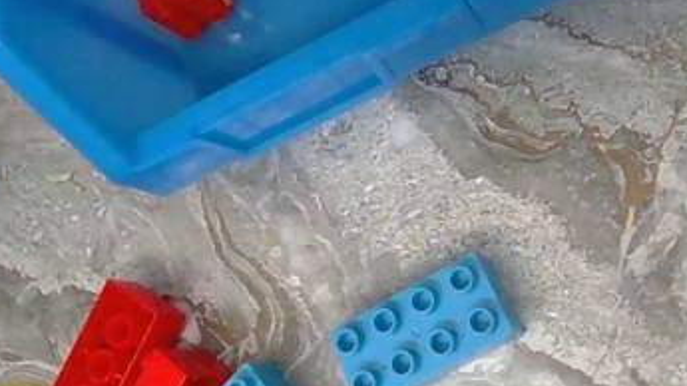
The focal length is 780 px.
Input: To put the small light blue brick at [453, 317] dead centre, is aiming the camera a bit more to the left the correct fix? Answer in JSON.
Output: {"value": "no"}
Input: Would cropping away the right half of this picture keep the small light blue brick at [453, 317] in view? Answer in JSON.
Output: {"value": "no"}
